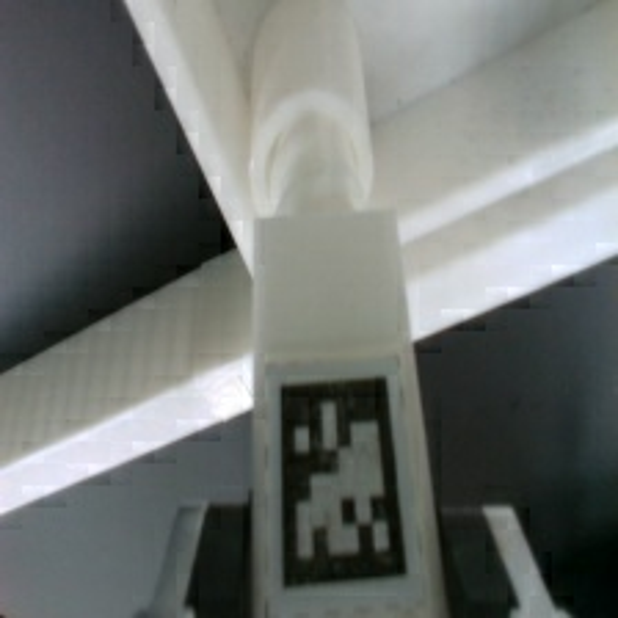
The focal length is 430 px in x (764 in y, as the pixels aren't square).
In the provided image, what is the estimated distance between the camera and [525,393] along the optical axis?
24.3 cm

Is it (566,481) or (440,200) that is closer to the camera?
(440,200)

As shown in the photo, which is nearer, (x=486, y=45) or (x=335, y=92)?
(x=335, y=92)

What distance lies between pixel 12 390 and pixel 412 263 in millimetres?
185

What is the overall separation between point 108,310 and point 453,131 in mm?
148

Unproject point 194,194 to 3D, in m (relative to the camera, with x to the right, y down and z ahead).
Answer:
(-0.044, -0.023, 0.162)

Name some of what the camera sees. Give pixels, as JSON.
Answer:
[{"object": "leg", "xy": [337, 387]}]

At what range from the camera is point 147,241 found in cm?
17.3

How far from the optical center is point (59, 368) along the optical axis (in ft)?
0.64

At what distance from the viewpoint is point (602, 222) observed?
134mm

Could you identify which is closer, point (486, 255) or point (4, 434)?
point (486, 255)

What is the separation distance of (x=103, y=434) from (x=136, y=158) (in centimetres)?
6.9

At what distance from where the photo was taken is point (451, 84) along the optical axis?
0.14 meters

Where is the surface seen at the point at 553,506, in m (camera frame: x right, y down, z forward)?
(0.177, 0.084, 0.323)

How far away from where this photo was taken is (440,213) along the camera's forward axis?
13.8 cm

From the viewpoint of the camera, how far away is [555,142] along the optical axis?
13.0cm

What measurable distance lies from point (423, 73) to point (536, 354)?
130mm

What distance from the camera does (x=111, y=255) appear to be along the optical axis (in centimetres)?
17.5
